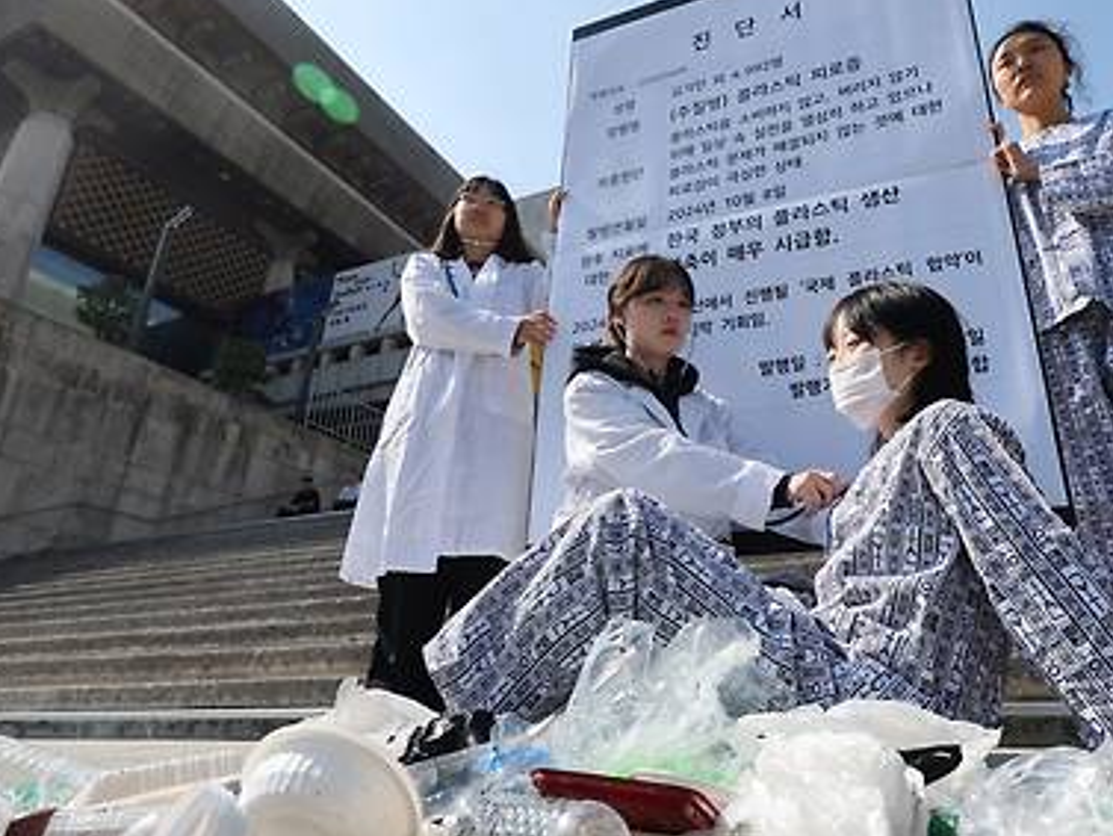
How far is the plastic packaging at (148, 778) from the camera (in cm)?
140.0
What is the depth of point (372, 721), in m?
1.364
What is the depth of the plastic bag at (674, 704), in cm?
114.6
